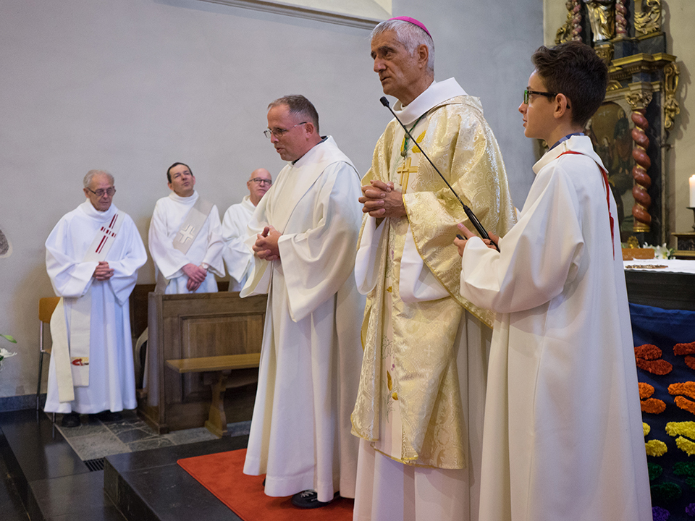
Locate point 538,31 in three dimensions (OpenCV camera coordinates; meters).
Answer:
(2.72, -3.26, 9.22)

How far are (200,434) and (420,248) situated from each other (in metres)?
3.53

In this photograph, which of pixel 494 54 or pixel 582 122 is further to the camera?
pixel 494 54

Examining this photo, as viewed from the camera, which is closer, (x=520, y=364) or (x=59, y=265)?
(x=520, y=364)

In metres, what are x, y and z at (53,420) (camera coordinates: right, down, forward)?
(-2.39, 1.31, 5.55)

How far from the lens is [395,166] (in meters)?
2.48

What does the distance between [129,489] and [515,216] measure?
2308mm

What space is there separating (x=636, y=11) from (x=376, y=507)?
710cm

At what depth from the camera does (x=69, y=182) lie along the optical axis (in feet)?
21.5

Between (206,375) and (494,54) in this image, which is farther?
(494,54)

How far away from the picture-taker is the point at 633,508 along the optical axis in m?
1.66

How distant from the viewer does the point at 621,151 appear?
296 inches

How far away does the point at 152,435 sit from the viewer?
5.13 m

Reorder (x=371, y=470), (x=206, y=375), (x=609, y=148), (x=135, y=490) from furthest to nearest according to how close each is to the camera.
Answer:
(x=609, y=148) → (x=206, y=375) → (x=135, y=490) → (x=371, y=470)

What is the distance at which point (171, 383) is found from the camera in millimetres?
5245

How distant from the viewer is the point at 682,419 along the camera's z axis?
2.50 meters

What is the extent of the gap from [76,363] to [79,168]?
2.06 meters

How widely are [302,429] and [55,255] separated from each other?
3527mm

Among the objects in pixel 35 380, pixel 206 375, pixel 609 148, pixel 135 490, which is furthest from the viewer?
pixel 609 148

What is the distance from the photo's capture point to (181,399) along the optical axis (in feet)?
17.3

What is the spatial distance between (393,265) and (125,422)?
4016 mm

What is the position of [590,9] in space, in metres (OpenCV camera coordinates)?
(2.88, -2.99, 7.66)

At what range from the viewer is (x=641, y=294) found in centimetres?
276
